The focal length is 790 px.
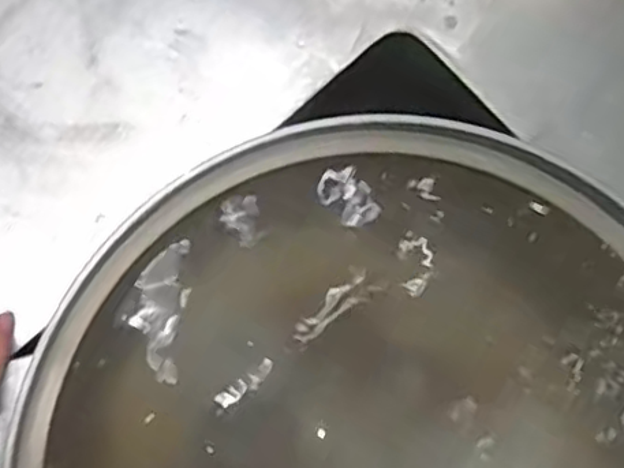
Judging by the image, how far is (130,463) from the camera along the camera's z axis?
563mm

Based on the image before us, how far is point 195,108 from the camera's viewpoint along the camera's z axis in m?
0.549

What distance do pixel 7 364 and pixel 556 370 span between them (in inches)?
14.12

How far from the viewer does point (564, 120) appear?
23.41 inches

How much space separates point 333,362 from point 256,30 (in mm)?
244

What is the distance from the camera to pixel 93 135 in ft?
1.744

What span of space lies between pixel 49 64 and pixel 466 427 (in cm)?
37.5

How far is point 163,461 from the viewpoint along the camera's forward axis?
57.5 cm

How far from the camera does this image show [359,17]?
0.572 metres

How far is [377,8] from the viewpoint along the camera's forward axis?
57.6cm

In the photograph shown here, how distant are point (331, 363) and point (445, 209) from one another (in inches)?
5.40

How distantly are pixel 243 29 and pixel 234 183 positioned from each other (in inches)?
4.68

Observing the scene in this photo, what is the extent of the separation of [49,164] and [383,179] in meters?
0.230

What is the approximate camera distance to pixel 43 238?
20.50 inches

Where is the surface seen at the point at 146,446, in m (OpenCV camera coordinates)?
(-0.117, 0.147, 0.566)

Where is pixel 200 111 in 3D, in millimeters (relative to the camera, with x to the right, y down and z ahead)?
(-79, -86, 549)

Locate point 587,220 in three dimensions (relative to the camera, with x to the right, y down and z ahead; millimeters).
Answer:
(179, -12, 565)

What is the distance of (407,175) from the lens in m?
0.565
